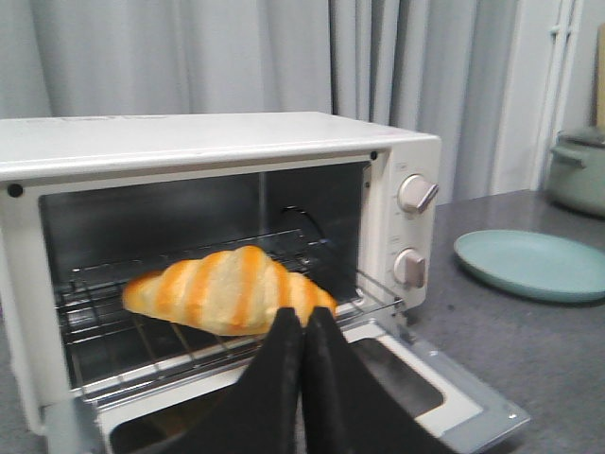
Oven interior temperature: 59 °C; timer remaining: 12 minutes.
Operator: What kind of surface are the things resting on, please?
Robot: A dark grey countertop
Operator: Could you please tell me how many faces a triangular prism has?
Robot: A triangular prism has five faces.
Operator: What depth does the camera see point x=529, y=355 at?
Robot: ~43.5 cm
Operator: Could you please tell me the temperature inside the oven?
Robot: 59 °C
Operator: What's the straight distance from point x=553, y=60 over to the grey-green pot at x=577, y=169?
Robot: ~24.0 cm
Operator: Need the farther of point x=111, y=80 and point x=537, y=168 from the camera.
Robot: point x=537, y=168
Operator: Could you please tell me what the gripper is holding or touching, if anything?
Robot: The gripper does not appear to be holding anything.
Operator: closer to camera: point x=243, y=439 or the grey-green pot at x=577, y=169?
Robot: point x=243, y=439
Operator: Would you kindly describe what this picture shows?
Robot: A white toaster oven with its door open holds a yellow-orange and white item shaped like a croissant on its rack, with a pale green plate and a grey-green pot to the right and a grey curtain behind.
